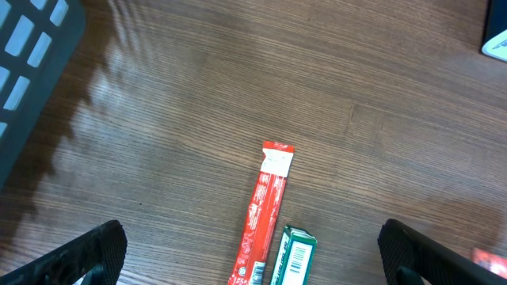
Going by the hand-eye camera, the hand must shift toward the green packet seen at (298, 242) down.
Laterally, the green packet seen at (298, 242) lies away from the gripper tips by 39 mm right.
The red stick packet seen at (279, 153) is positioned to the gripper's right.
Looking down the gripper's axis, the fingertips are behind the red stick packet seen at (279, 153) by 152 mm.
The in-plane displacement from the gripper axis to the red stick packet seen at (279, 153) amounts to 25 mm right and 48 mm down.
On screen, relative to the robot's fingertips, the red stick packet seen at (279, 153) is higher.
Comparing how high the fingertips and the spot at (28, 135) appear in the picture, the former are lower.
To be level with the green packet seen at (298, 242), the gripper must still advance 92 mm.
